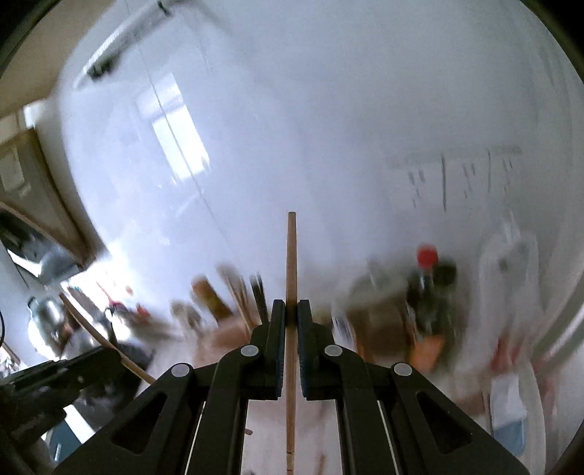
**Question:** Give the depth of the spot at pixel (x=387, y=377) relative to the camera. Report lengths in centimetres. Tell me briefly.
**Answer:** Its depth is about 6.5 centimetres.

**Question:** Which is closest to the camera between the spot at pixel (x=224, y=278) and the spot at pixel (x=271, y=329)? Tell me briefly.
**Answer:** That would be the spot at pixel (x=271, y=329).

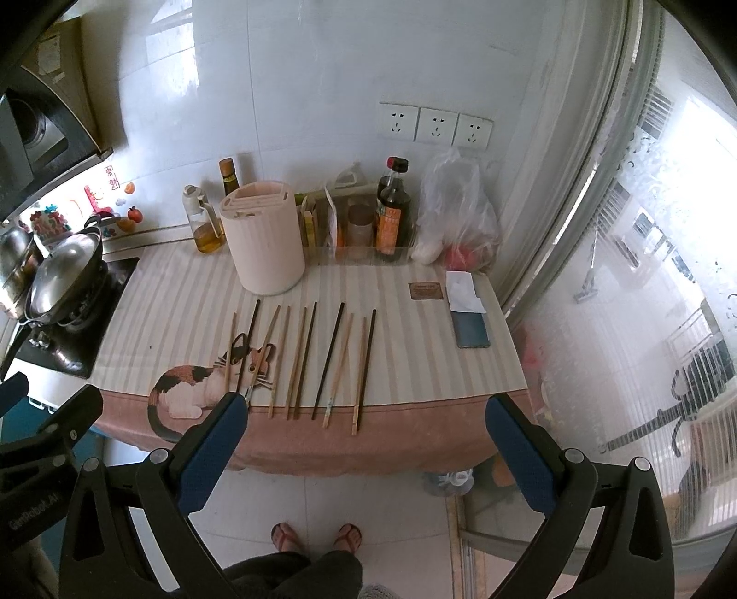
**Question:** Give the depth of the spot at pixel (x=459, y=422) relative to the camera. Report lengths in centimetres. Tell me briefly.
**Answer:** Its depth is about 45.3 centimetres.

**Question:** Which is closest to the camera between the spot at pixel (x=594, y=355) and the spot at pixel (x=465, y=265)? Tell me briefly.
**Answer:** That would be the spot at pixel (x=594, y=355).

